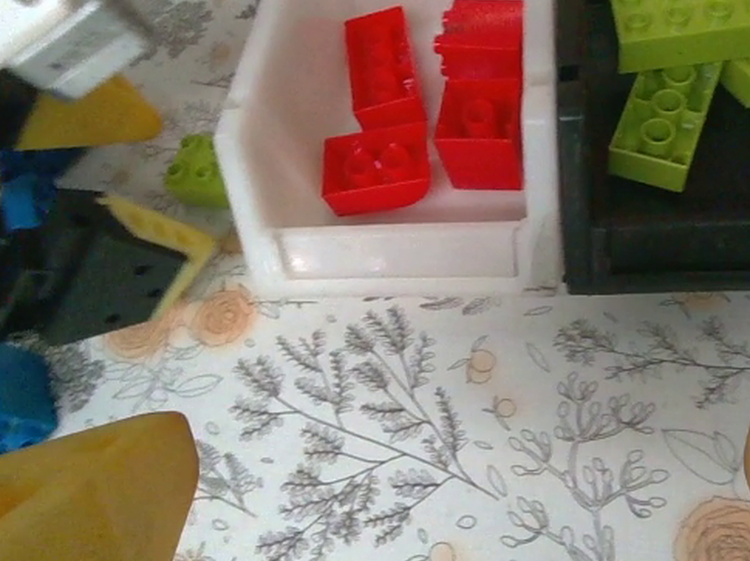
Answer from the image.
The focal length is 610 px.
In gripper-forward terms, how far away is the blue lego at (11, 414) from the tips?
4.4 inches.
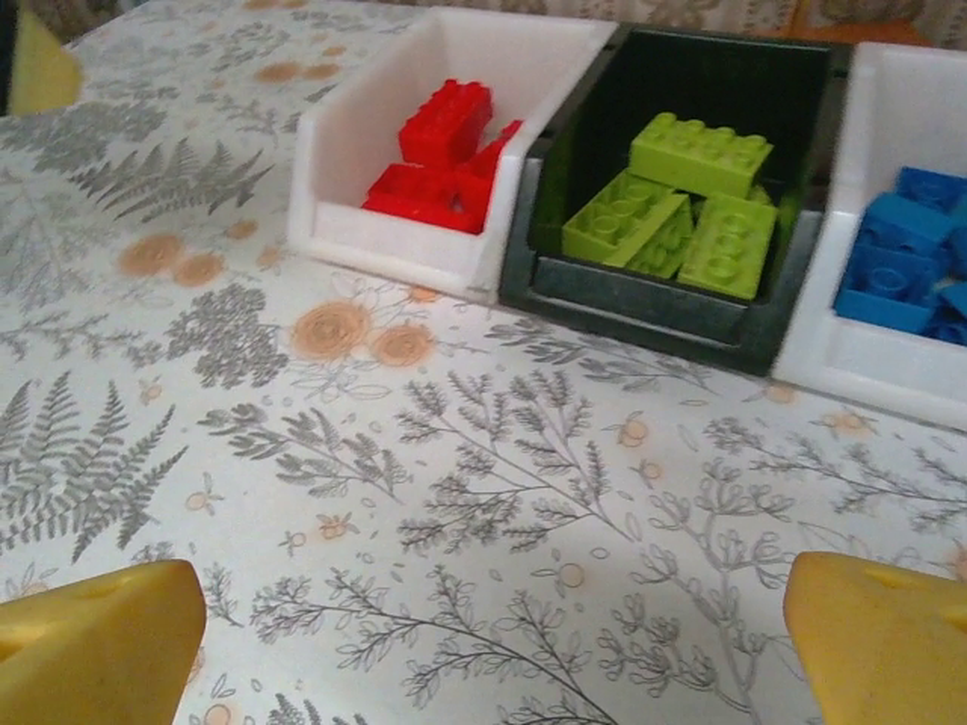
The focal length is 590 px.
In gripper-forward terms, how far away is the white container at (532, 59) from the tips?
12.9 inches.
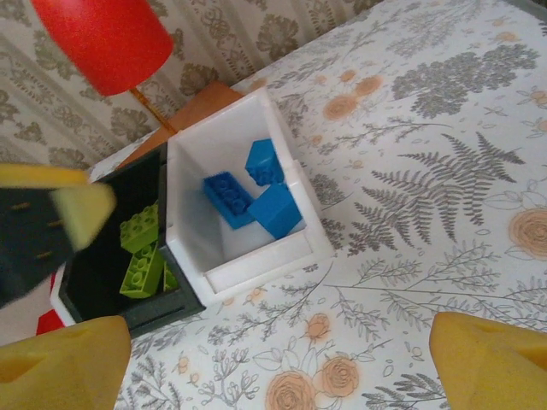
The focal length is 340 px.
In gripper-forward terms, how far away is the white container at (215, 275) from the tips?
6.2 inches.
